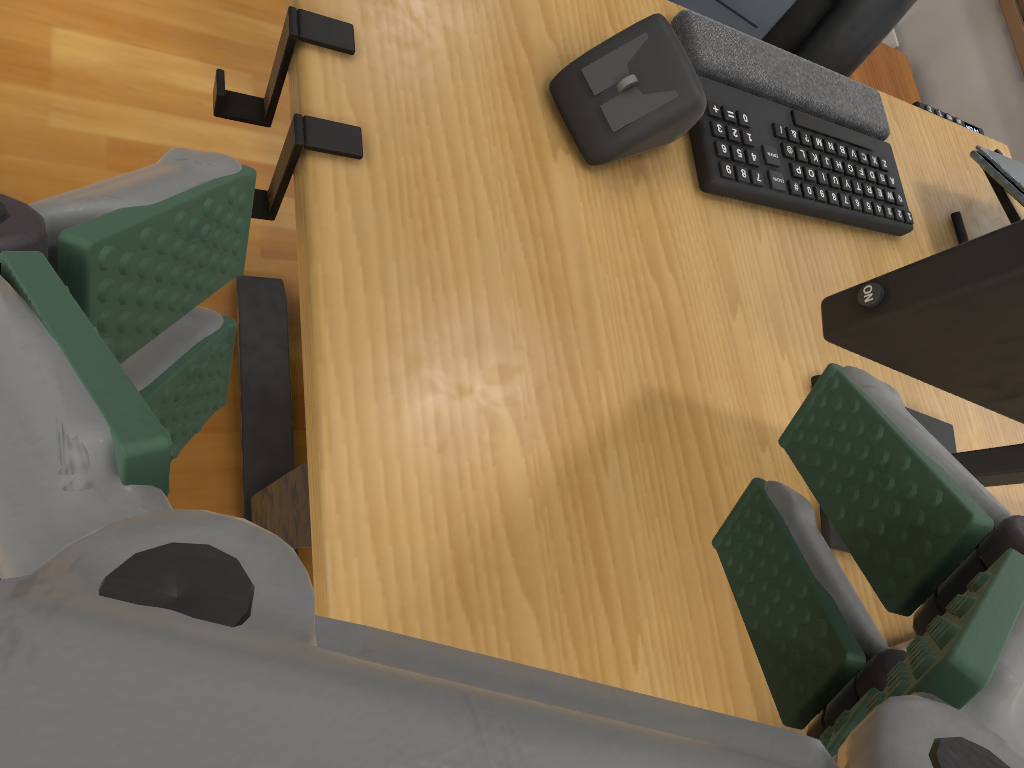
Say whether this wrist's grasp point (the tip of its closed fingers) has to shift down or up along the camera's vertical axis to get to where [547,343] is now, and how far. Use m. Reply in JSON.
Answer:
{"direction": "up", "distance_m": 0.031}

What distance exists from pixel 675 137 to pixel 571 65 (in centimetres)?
12.1

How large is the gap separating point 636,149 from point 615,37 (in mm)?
90

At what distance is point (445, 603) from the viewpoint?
1.297 ft

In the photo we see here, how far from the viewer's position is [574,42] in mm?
587

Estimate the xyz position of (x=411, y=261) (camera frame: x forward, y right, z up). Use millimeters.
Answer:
(443, -71, 86)

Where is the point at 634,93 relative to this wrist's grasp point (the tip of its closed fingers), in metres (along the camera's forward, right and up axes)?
(0.391, 0.100, 0.239)

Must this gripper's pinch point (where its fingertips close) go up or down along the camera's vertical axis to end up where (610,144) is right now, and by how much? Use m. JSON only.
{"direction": "up", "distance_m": 0.201}

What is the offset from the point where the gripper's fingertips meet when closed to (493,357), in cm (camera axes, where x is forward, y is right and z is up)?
(32.9, -1.5, 1.9)

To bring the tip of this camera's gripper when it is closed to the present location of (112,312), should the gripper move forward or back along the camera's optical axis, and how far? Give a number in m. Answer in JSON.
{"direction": "back", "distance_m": 0.051}

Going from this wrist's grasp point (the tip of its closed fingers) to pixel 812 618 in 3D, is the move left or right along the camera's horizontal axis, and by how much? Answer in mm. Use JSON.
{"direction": "right", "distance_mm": 51}

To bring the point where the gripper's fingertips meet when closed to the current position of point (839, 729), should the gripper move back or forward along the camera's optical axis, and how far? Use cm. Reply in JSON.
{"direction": "back", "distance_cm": 4.0}

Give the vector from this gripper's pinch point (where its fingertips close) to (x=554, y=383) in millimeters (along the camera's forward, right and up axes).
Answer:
(350, 31, 0)

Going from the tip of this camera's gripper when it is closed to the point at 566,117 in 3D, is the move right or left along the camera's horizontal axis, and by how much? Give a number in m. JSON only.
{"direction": "right", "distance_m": 0.046}

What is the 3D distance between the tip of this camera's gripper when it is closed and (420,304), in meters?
0.321

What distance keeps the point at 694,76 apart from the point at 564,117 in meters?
0.110

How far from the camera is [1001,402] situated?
0.512 metres

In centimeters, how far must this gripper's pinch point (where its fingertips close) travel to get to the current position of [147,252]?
6.9

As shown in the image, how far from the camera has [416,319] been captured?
434 millimetres

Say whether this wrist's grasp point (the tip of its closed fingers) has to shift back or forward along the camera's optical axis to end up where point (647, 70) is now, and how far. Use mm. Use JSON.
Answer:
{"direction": "forward", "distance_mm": 388}
